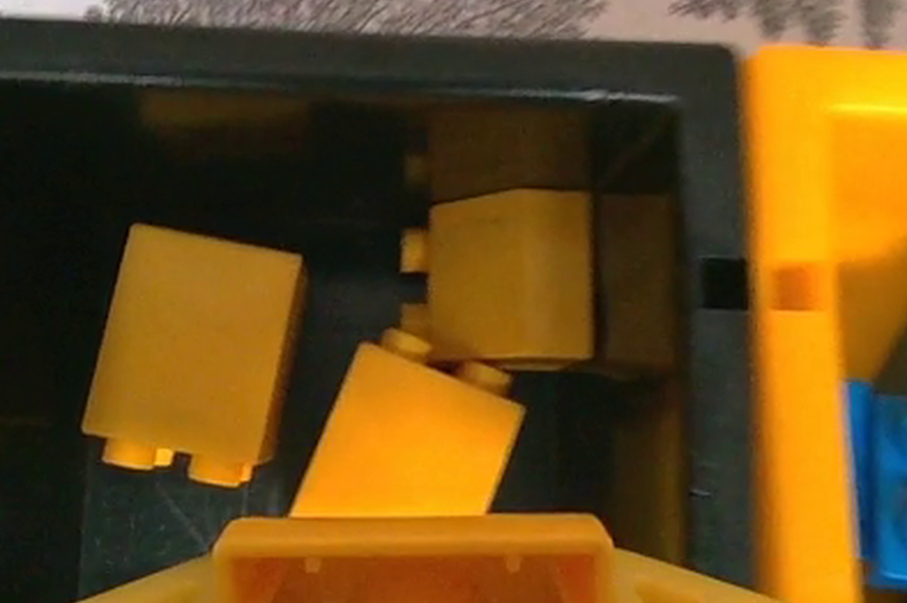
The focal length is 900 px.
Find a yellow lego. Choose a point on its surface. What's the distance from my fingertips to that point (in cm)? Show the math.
Where the fingertips would meet: at (416, 591), depth ≈ 9.4 cm
Yellow lego: at (203, 309), depth ≈ 16.0 cm
Forward = object depth - fingertip depth = 16.0 - 9.4 = 6.6 cm
Right of the fingertips ≈ -3.7 cm
Down from the fingertips ≈ -2.6 cm
Total distance = sqrt(forward^2 + right^2 + down^2) = sqrt(6.6^2 + (-3.7)^2 + (-2.6)^2) = 8.0 cm
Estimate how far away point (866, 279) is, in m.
0.197
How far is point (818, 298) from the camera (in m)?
0.119
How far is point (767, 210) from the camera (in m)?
0.121
